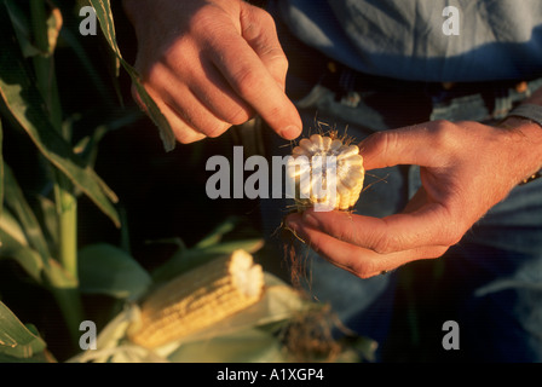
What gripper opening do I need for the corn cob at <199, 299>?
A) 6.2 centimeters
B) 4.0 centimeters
B
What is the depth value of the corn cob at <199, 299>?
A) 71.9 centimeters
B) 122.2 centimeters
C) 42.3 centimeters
C
